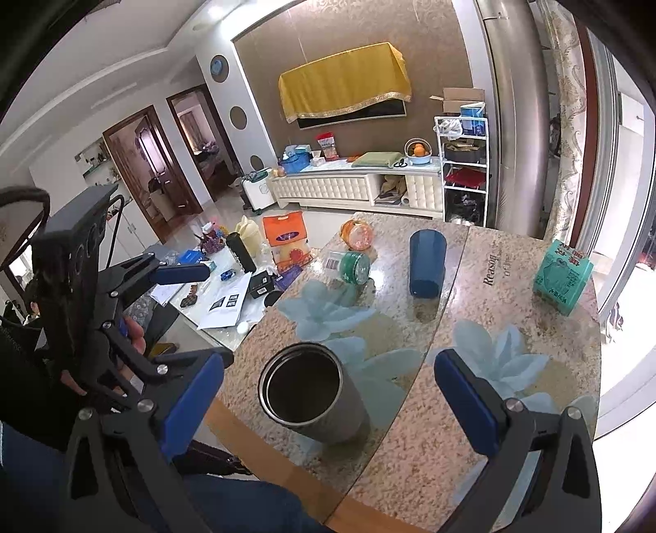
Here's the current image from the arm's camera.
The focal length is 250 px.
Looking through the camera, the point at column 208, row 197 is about 3.494m away.
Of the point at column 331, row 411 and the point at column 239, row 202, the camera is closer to the point at column 331, row 411.
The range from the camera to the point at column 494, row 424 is 0.057m.
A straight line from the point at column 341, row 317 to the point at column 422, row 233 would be 0.194m long.
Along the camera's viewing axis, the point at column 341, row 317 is 0.408m out.
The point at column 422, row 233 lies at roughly 0.391m from the camera.
